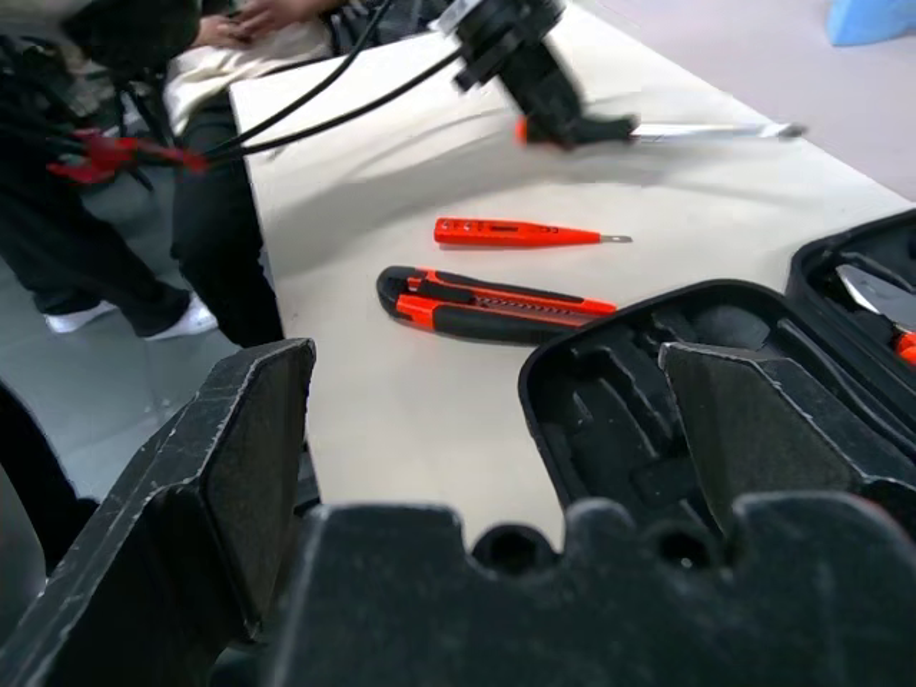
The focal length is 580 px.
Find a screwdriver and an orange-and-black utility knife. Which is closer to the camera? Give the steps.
Screwdriver: at (452, 229), depth ≈ 35.6 cm
Orange-and-black utility knife: at (444, 301), depth ≈ 30.9 cm
Comparison: 30.9 < 35.6
Answer: orange-and-black utility knife
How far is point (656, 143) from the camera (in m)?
0.405
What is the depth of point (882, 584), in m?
0.044
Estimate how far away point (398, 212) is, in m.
0.394
